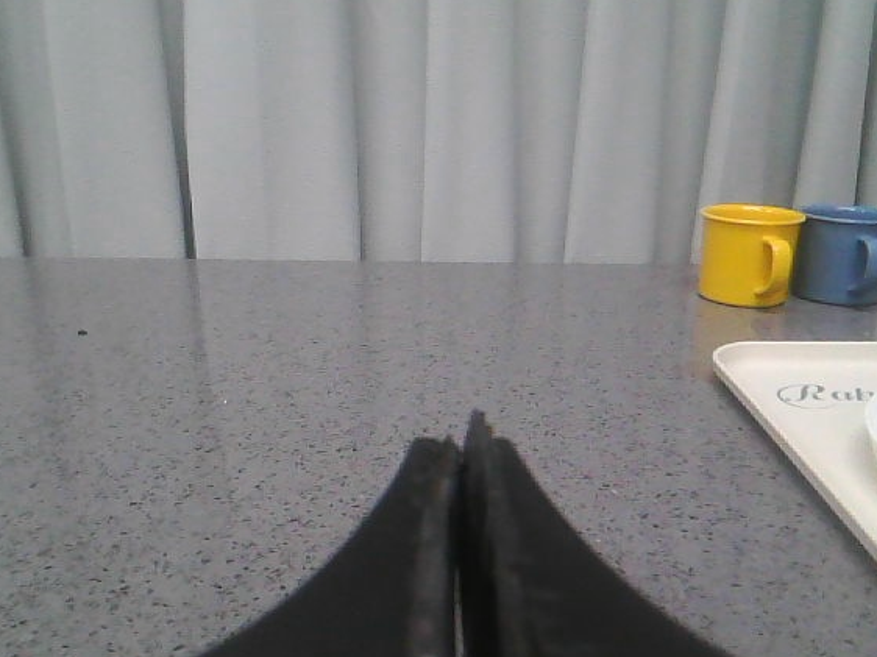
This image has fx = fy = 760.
Q: Edge to edge, how wide is the yellow mug at <749, 239> in m?
A: 0.068 meters.
Q: What's the camera depth reading for the yellow mug at <749, 239> in m?
A: 0.572 meters.
